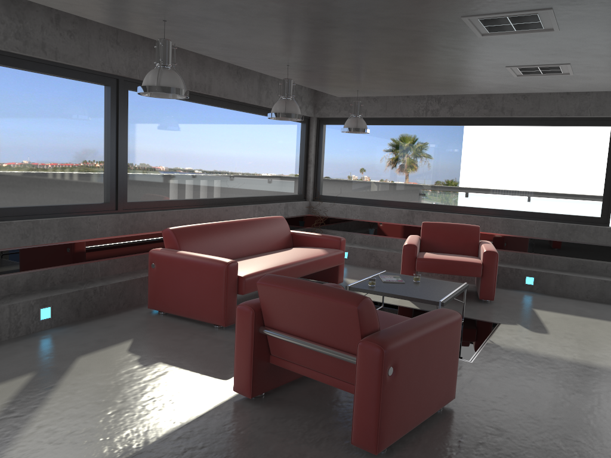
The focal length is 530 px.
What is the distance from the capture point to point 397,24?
12.5ft

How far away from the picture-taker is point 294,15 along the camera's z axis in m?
3.71

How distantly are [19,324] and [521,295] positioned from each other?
19.6 ft

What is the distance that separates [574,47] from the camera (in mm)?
4224

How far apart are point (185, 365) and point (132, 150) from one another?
2.95m

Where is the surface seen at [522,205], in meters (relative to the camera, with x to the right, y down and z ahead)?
(3.26, -0.35, 7.93)

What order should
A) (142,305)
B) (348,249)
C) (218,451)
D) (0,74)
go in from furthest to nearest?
(348,249), (142,305), (0,74), (218,451)

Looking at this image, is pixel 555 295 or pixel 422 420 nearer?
pixel 422 420

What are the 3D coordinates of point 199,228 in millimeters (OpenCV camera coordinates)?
(-1169, -3, 5841)

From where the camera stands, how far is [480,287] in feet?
21.8

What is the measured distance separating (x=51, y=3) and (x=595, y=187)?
7017 mm

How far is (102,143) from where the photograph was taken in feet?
18.7

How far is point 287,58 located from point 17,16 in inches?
95.1

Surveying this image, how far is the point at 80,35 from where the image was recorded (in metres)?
5.18

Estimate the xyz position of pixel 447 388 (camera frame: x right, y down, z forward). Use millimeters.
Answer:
(944, 1059, 3509)

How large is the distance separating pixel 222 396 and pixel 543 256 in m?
5.75

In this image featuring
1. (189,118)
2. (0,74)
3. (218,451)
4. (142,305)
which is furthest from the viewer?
(189,118)

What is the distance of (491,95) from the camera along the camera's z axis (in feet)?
25.8

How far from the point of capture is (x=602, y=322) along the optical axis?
236 inches

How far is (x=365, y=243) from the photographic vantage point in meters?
9.05

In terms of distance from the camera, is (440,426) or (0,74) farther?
(0,74)

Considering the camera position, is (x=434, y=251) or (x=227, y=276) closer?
(x=227, y=276)

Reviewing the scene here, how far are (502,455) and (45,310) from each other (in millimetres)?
3943
